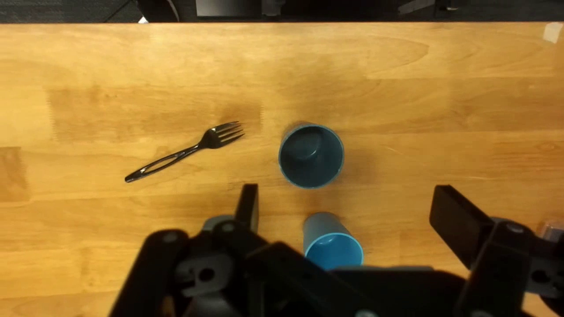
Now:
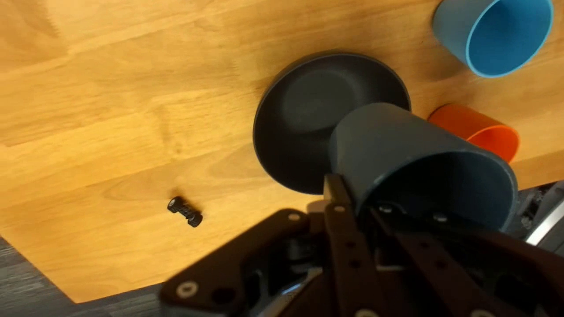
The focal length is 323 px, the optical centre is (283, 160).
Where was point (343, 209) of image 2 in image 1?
on the gripper
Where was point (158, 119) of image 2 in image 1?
[82, 256]
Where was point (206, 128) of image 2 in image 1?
[119, 270]
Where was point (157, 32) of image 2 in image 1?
[100, 199]
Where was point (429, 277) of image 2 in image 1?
on the gripper
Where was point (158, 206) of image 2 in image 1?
out of view
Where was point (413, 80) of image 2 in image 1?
hidden
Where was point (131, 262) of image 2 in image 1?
out of view
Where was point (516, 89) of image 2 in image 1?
hidden
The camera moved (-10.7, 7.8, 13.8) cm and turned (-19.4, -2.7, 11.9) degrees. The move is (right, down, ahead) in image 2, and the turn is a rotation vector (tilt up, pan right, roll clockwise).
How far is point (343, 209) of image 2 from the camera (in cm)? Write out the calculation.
Match in image 1: it moves with the camera, so can't triangulate
Estimated depth ≈ 12.7 cm
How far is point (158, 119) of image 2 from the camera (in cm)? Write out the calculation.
Match in image 1: (82, 256)
Lens distortion: small
Without the rotation = (82, 256) rotated by (19.4, 2.7, -11.9) degrees = (124, 178)
Parallax in y = 178 − 119 = 59 px
Pixels from centre = 178 − 160 = 18 px
Depth = (focal length × move down − pixels from centre × move ahead) ÷ parallax = (323 × 7.8 − 18 × 13.8) ÷ 59 = (2519.4 − 248.4) ÷ 59 = 2271 ÷ 59 = 38.5 cm
